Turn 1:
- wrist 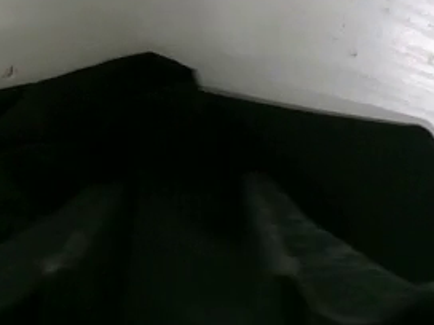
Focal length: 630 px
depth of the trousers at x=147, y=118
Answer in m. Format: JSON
{"estimate_m": 0.151}
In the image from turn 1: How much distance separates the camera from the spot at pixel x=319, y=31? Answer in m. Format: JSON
{"estimate_m": 0.136}
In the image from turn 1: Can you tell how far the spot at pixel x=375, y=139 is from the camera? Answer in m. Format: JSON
{"estimate_m": 0.147}
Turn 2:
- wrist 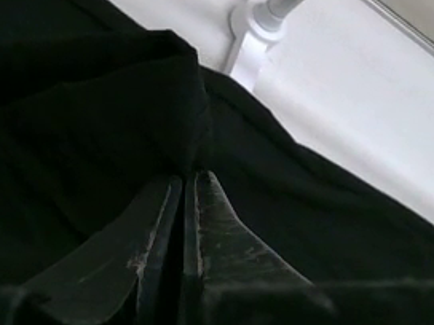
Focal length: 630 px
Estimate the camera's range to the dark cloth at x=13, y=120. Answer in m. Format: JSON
{"estimate_m": 0.163}
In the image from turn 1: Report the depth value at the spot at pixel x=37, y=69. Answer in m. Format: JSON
{"estimate_m": 0.155}
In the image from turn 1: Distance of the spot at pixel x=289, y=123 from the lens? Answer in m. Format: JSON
{"estimate_m": 0.148}
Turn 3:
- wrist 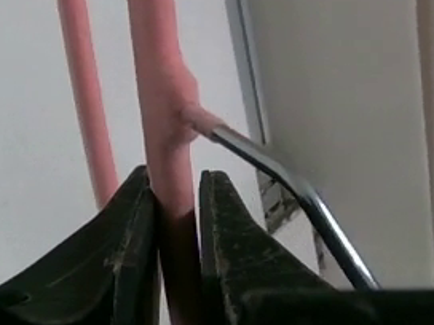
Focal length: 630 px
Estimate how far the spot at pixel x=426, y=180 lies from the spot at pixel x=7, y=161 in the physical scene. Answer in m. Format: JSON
{"estimate_m": 0.434}
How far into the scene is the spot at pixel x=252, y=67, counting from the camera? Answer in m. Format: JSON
{"estimate_m": 0.645}
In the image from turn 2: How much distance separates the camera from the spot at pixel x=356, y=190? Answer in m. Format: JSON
{"estimate_m": 0.654}
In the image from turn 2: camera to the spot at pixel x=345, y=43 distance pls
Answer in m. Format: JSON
{"estimate_m": 0.742}
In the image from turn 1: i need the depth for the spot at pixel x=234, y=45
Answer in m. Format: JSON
{"estimate_m": 0.142}
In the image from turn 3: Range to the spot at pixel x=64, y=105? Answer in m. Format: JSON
{"estimate_m": 0.427}
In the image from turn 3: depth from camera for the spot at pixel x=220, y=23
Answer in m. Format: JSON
{"estimate_m": 0.572}
